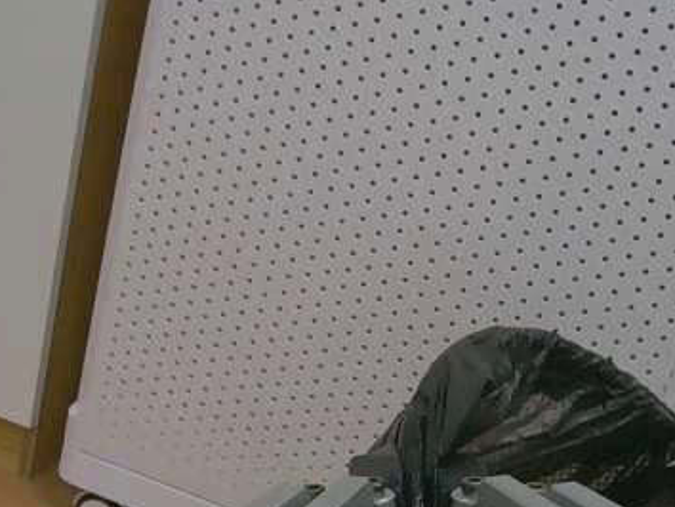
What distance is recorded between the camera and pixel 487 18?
608 mm

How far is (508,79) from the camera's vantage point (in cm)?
61.1

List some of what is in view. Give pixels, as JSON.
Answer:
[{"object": "black bag liner", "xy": [603, 441]}]

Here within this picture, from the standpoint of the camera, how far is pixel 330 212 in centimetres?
67.1

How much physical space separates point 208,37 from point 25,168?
0.249m

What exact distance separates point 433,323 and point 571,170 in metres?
0.175

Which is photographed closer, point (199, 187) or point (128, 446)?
point (199, 187)

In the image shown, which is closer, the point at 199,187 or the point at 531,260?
the point at 531,260

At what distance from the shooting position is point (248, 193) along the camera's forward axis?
0.687 meters

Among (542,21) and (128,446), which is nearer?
(542,21)

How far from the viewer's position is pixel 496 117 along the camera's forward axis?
2.032 ft

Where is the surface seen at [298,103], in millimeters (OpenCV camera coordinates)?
(-33, -128, 661)

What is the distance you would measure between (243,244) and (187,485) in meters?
0.261

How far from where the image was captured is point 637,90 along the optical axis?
587 mm

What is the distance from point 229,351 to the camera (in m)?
0.722

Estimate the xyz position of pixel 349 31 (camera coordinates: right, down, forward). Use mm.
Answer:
(11, -184, 639)

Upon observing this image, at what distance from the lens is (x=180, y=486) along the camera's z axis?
76.6 cm

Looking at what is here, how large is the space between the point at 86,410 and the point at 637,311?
0.547m
